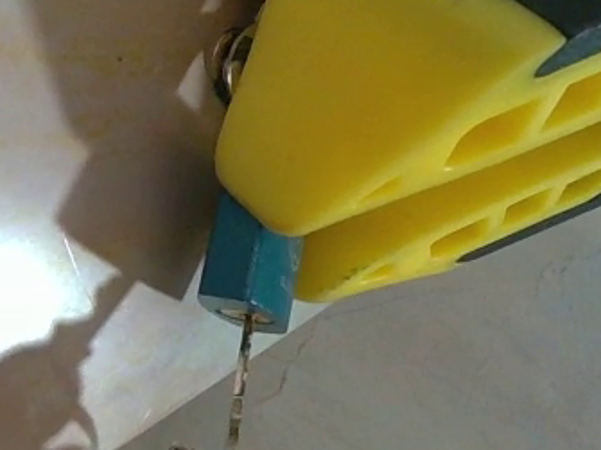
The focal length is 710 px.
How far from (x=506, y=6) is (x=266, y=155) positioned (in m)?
0.03

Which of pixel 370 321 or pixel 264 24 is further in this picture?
pixel 370 321

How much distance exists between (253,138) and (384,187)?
0.02 metres

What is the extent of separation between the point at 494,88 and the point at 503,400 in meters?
0.30

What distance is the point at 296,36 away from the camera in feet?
0.28

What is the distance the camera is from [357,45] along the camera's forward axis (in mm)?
80

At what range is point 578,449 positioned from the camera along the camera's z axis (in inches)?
13.91

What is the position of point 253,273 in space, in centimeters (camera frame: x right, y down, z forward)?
(-0.6, 0.6, 9.1)

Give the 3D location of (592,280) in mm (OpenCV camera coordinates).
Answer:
(195, 38, 496)

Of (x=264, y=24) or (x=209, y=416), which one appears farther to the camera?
(x=209, y=416)

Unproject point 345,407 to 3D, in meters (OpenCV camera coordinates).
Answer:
(0.018, 0.075, 0.290)

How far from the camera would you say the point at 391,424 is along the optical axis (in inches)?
11.76

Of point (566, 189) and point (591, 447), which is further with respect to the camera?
point (591, 447)

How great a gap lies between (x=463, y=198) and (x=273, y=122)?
30 millimetres

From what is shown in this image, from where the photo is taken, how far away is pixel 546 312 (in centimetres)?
43.0

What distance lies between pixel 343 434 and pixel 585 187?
0.609 ft

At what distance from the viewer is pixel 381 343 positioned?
0.33 metres

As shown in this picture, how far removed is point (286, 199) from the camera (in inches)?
3.45

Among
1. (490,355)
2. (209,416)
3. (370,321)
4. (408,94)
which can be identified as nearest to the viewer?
(408,94)

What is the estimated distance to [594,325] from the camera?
45.1 centimetres

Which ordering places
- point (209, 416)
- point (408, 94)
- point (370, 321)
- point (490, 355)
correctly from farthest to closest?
point (490, 355)
point (370, 321)
point (209, 416)
point (408, 94)

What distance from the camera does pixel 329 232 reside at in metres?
0.10
